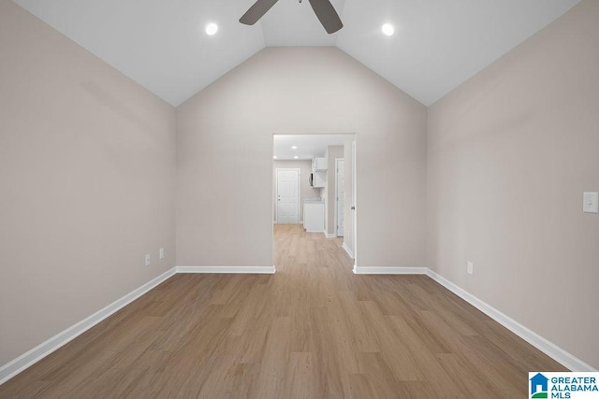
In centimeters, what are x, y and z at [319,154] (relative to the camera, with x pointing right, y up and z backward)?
(67, 150, -947)

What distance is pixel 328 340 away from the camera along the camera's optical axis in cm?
223

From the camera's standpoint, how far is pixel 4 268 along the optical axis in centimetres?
176

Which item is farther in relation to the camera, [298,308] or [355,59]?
[355,59]

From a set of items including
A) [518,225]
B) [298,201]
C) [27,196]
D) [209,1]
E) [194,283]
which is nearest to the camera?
[27,196]

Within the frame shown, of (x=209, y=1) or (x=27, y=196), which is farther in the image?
(x=209, y=1)

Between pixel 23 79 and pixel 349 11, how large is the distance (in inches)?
121

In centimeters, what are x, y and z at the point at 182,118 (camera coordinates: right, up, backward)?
(-167, 116, -405)

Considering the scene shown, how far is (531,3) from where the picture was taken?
2.01 metres

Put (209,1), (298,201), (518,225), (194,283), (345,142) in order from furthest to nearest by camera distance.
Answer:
(298,201) → (345,142) → (194,283) → (209,1) → (518,225)

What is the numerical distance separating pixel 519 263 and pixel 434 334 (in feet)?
2.97

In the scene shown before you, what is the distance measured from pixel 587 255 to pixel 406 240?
7.42 feet

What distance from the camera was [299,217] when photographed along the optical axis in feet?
36.1

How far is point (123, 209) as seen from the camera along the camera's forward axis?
2914 mm

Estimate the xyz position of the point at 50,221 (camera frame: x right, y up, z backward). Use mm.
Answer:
(-1826, -164, -2082)

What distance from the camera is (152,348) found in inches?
83.3

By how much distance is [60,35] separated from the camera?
7.11 ft

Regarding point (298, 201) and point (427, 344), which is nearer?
point (427, 344)

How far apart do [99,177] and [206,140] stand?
1.66 metres

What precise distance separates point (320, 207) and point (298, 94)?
4.97 metres

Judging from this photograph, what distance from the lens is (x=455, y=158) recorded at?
10.8ft

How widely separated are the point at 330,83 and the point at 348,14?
2.91 ft

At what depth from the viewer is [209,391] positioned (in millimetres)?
1655
